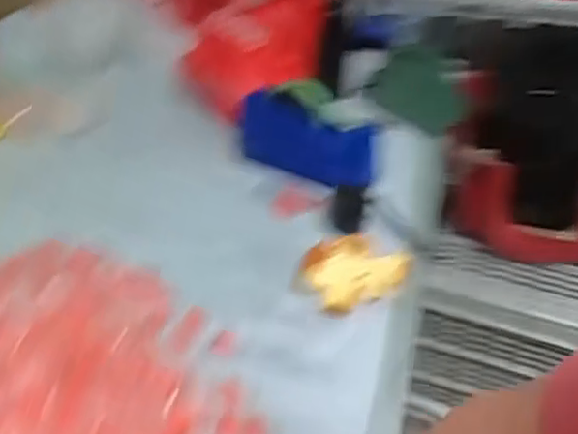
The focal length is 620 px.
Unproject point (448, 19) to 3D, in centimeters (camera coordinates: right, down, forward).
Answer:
(32.6, -40.3, 127.2)

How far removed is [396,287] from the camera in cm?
69.7

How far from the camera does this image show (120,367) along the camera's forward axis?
0.540 m

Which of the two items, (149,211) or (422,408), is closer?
(149,211)

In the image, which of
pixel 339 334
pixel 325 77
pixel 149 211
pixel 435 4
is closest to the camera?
pixel 339 334

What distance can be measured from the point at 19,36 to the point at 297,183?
562mm

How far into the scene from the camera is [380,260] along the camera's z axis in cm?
70.8

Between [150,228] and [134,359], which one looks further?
[150,228]

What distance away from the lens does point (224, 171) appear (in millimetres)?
898

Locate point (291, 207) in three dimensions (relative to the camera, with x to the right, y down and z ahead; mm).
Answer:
(4, -12, 809)

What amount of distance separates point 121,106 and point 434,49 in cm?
64.3

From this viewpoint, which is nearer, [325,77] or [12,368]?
[12,368]

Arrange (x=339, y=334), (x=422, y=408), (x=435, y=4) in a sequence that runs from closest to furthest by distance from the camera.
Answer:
1. (x=339, y=334)
2. (x=422, y=408)
3. (x=435, y=4)

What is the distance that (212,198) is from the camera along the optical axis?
0.865 meters

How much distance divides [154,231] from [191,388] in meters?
0.330

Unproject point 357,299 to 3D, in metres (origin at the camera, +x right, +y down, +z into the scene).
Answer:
(0.077, 0.093, 0.692)

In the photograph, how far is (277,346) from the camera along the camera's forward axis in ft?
2.082

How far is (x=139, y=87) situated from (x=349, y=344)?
0.657 metres

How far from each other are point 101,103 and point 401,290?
2.196 ft

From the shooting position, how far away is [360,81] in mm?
1221

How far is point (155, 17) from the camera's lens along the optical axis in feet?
3.784

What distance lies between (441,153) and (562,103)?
0.178m

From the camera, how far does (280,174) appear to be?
88.0cm
